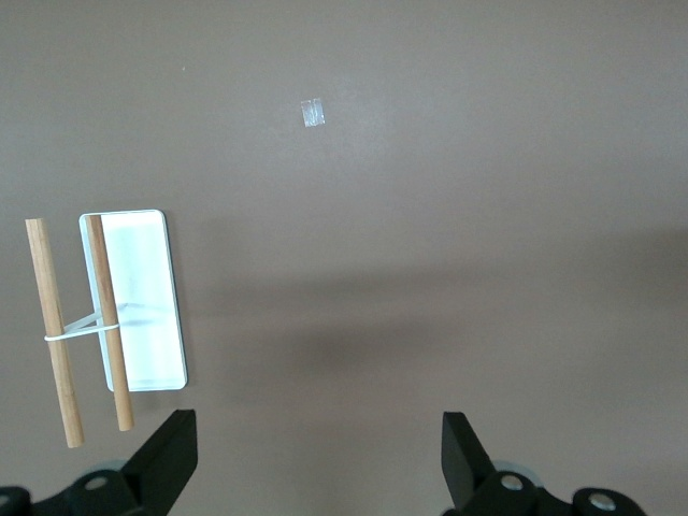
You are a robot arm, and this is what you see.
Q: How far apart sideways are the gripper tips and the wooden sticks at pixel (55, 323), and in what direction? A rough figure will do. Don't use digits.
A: left: twenty-eight centimetres
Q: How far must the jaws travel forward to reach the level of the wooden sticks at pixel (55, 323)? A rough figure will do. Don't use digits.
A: twenty-five centimetres
